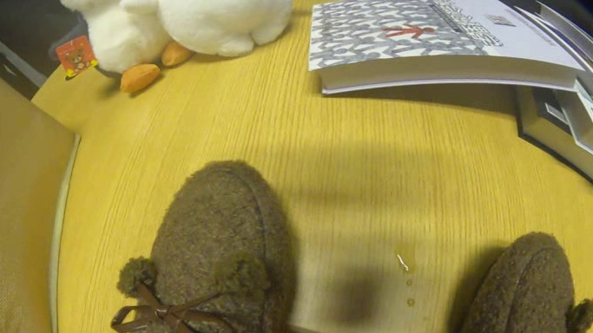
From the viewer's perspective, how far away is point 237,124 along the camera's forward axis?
0.785 feet

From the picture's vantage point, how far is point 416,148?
20.3 centimetres

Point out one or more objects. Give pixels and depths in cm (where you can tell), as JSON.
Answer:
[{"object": "fuzzy brown shoe", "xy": [209, 277], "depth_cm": 10.5}, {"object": "worktop", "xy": [356, 162], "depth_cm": 20.3}, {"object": "penguin", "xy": [114, 12]}]

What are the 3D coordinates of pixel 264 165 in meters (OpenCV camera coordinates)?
(-0.024, -0.001, 0.212)

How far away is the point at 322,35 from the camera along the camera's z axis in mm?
240

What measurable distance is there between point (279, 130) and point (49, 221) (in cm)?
24.5

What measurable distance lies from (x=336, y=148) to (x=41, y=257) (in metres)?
0.29

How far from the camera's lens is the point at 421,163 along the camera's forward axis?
0.642ft

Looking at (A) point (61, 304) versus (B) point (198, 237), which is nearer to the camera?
(B) point (198, 237)

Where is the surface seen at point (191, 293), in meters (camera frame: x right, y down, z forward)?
(-0.043, 0.059, 0.100)

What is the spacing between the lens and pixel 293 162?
210 mm

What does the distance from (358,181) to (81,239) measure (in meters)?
0.25

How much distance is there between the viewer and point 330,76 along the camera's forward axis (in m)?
0.22

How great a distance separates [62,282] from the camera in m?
0.18

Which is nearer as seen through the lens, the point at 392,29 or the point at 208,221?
the point at 208,221

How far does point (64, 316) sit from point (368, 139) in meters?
0.32

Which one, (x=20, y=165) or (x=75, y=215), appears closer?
(x=20, y=165)

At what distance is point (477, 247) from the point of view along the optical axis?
156mm
